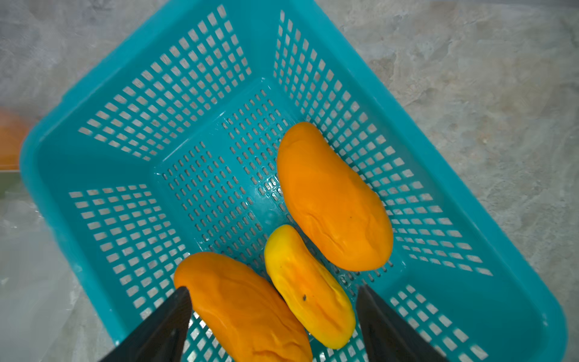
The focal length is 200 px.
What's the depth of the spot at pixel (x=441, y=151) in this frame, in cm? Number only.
23.6

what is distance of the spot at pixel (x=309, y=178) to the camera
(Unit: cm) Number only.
19.7

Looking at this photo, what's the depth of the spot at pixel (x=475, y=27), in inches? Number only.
9.6

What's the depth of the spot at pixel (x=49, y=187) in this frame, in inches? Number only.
6.5

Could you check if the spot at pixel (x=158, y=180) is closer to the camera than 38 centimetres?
Yes

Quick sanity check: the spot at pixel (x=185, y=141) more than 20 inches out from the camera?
No

